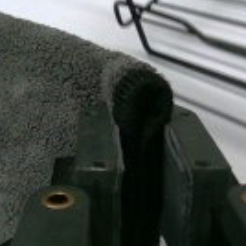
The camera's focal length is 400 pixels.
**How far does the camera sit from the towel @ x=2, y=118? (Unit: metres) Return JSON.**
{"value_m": 0.16}

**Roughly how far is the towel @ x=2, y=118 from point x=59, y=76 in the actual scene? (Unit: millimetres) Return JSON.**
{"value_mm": 42}

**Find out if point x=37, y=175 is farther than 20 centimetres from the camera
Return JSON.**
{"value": false}

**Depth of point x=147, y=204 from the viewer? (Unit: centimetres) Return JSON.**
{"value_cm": 9}

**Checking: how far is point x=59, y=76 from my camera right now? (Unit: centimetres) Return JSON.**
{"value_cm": 13}

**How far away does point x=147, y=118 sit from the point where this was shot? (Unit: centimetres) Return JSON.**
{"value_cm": 10}

